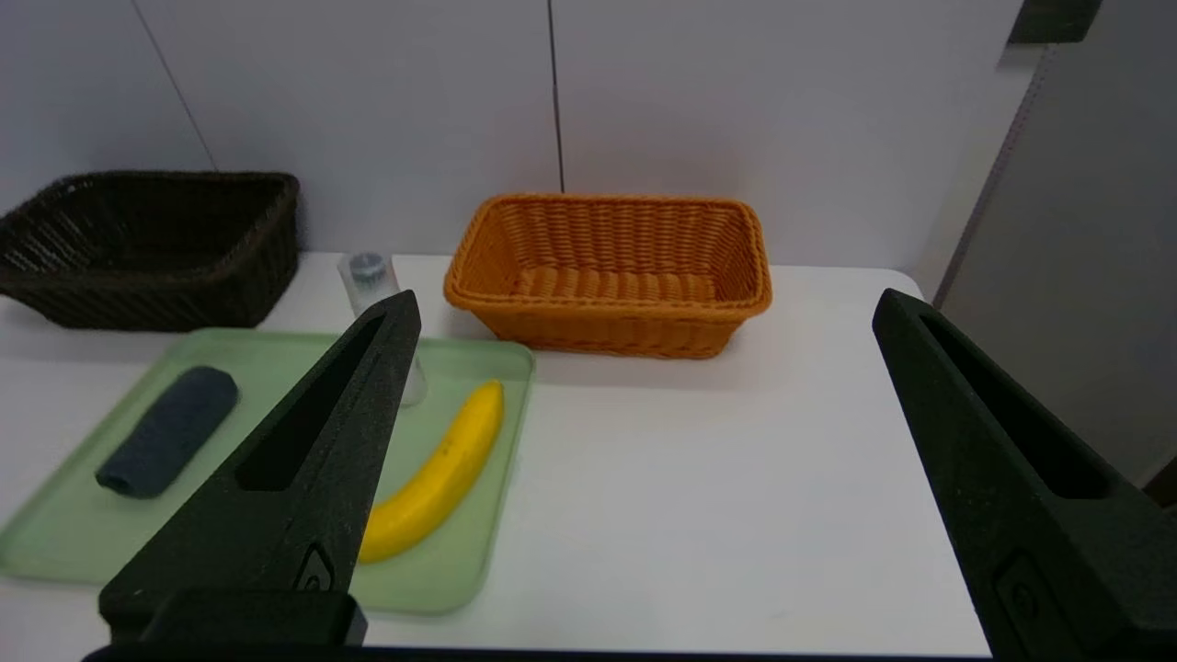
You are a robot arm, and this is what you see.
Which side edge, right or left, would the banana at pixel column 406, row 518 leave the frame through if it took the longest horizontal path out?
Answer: Right
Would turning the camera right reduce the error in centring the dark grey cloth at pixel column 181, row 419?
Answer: No
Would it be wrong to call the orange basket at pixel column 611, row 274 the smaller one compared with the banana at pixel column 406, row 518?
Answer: Yes
